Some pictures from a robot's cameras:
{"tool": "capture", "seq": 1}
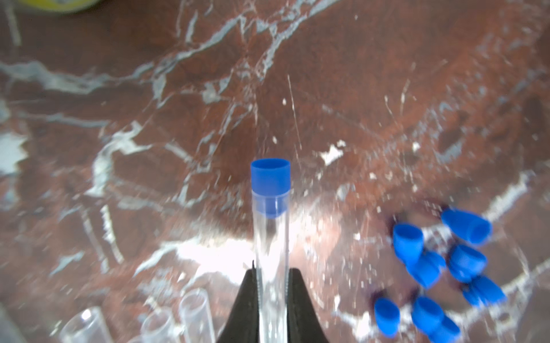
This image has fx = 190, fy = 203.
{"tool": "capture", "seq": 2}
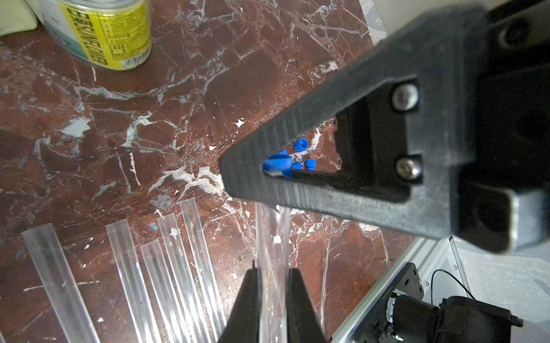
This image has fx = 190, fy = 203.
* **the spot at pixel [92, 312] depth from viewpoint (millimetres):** 160
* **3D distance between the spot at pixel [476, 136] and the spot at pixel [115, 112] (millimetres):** 256
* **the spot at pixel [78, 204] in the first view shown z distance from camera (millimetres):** 97
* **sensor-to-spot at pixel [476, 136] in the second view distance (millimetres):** 57
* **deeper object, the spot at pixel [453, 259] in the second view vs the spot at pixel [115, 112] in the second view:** spot at pixel [453, 259] in the second view
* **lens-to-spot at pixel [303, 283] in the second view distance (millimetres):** 83
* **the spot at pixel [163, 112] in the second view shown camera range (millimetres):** 210
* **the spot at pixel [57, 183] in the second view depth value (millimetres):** 161
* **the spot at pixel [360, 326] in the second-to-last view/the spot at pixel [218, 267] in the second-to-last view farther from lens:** spot at pixel [360, 326] in the second-to-last view
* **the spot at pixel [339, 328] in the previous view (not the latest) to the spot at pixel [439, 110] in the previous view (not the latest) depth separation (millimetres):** 32
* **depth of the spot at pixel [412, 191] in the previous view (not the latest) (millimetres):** 121
